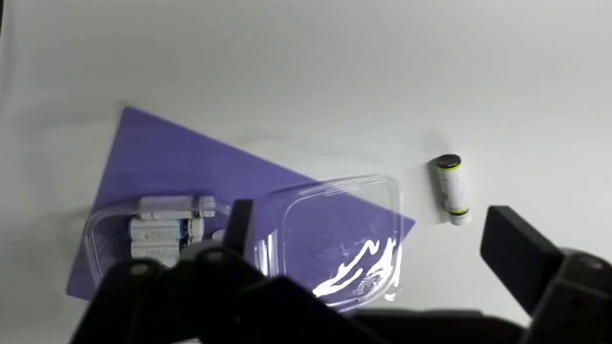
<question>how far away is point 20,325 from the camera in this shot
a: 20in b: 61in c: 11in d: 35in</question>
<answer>a</answer>
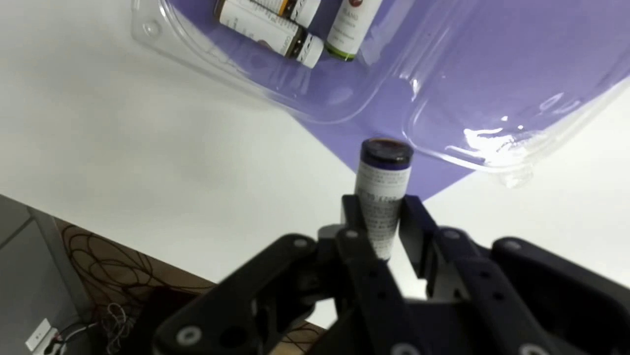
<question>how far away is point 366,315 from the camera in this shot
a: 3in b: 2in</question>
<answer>a</answer>
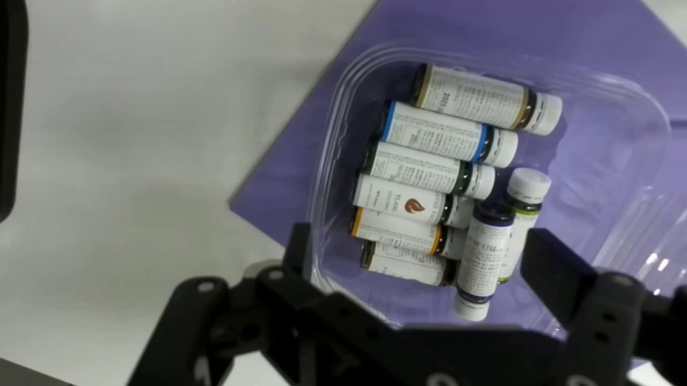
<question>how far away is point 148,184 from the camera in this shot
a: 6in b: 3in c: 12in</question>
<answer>c</answer>
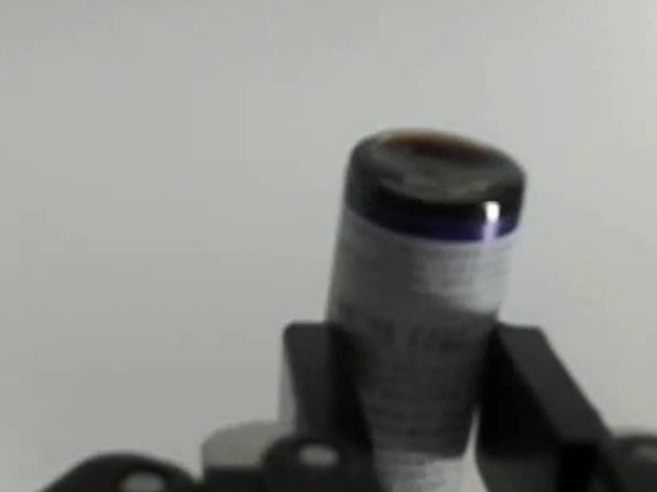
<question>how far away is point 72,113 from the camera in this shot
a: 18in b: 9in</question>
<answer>b</answer>
